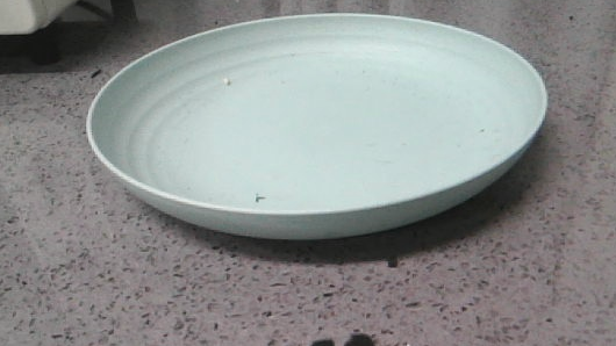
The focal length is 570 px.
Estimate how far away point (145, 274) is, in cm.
20.3
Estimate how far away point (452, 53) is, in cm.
31.0
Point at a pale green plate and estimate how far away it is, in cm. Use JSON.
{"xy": [315, 116], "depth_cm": 28.8}
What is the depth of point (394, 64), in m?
0.328
